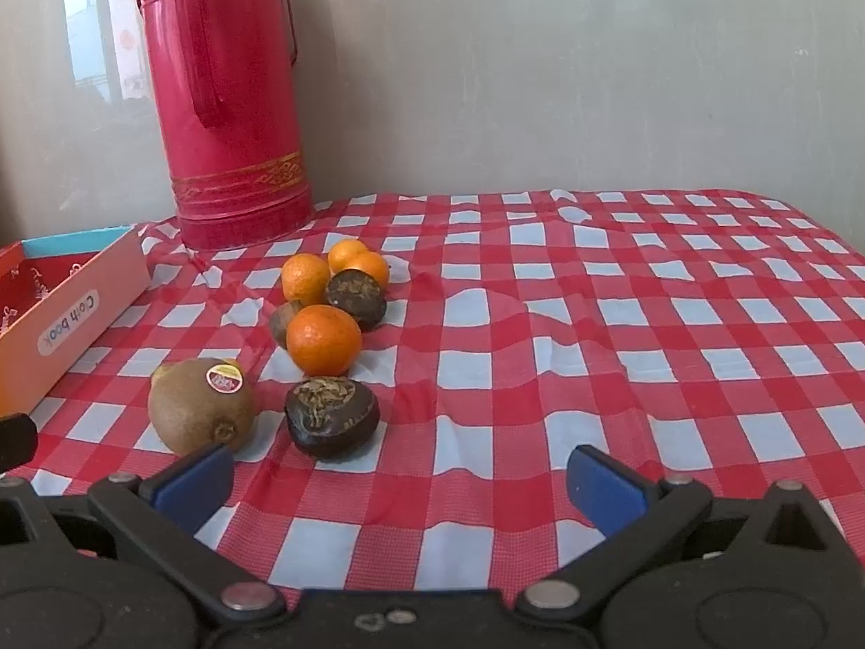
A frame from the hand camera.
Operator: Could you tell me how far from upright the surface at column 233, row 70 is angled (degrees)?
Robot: ~3°.
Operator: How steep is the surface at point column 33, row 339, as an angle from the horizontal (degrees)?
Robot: ~87°.
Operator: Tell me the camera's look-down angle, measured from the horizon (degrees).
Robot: ~31°.
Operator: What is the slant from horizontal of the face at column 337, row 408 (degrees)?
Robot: ~22°.
